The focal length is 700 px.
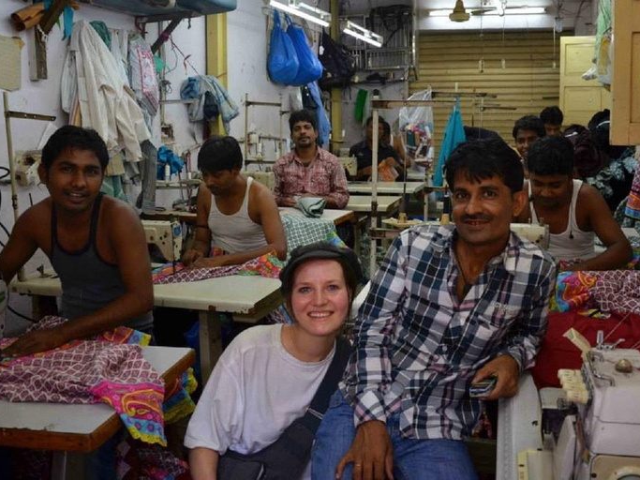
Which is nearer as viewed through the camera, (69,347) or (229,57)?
(69,347)

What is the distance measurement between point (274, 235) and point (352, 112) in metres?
7.01

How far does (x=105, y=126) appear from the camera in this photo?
13.5 feet

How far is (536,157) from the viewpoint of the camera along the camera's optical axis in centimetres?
292

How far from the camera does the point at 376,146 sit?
3.63 meters

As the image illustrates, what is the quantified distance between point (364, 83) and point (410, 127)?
3.35 meters

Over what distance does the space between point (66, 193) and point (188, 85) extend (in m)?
3.70

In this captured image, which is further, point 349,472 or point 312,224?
point 312,224

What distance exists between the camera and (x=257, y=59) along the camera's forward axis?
7.65 m

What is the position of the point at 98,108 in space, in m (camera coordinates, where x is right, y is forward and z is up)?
(-1.30, 4.12, 0.77)

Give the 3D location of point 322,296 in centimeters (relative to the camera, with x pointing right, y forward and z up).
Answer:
(1, 176, -14)

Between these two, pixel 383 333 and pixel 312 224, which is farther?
pixel 312 224

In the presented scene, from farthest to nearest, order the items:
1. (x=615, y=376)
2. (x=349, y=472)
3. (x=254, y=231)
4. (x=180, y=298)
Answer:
(x=254, y=231) → (x=180, y=298) → (x=349, y=472) → (x=615, y=376)

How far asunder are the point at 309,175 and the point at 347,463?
4.12 meters

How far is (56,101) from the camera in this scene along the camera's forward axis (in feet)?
13.7

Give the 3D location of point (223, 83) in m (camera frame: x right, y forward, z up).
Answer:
(-0.91, 6.63, 1.48)

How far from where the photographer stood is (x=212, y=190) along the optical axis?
3592mm

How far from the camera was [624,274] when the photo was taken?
226cm

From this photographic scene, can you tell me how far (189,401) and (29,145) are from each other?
231cm

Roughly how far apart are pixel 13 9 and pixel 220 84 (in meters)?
2.56

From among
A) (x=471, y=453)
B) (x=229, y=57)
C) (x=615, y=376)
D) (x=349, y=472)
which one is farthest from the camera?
(x=229, y=57)

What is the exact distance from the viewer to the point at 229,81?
6882 millimetres

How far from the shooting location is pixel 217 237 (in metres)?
3.73
